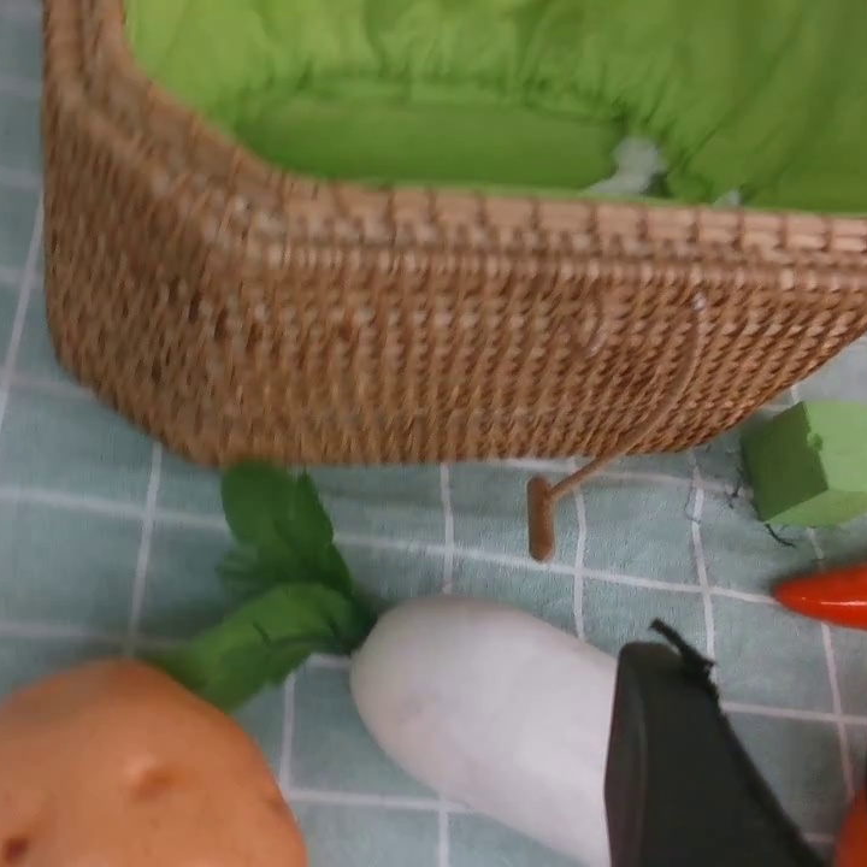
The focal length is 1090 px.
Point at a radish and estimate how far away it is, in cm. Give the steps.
Pixel: (484, 690)
Edges: (460, 802), (546, 624)
Size in the image = sqrt((546 - 460)^2 + (802 - 624)^2) = 198 px
True size: about 5.4 cm
Depth = focal length * true size / size in the image = 1090 * 5.4 / 198 = 29.7 cm
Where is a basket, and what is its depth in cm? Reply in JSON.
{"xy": [307, 320], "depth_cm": 27.4}
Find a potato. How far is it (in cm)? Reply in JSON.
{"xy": [114, 778], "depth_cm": 24.2}
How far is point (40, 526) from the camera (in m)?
0.322
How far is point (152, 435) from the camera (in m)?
0.341
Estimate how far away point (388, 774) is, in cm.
32.1
